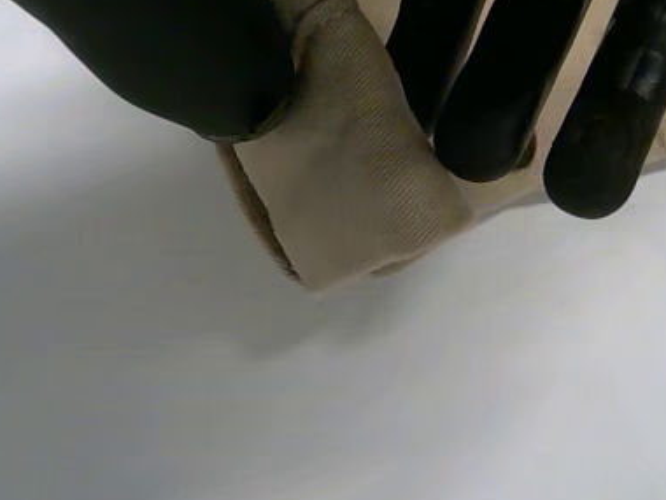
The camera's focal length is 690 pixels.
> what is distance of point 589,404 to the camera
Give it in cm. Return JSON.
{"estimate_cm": 23}
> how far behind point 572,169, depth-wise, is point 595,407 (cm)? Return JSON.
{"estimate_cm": 12}
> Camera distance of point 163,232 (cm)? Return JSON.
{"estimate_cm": 18}
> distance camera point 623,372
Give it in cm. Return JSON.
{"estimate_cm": 24}
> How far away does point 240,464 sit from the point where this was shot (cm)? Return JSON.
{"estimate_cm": 18}
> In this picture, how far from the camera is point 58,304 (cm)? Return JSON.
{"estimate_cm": 17}
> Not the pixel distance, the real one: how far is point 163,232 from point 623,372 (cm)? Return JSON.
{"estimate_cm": 17}
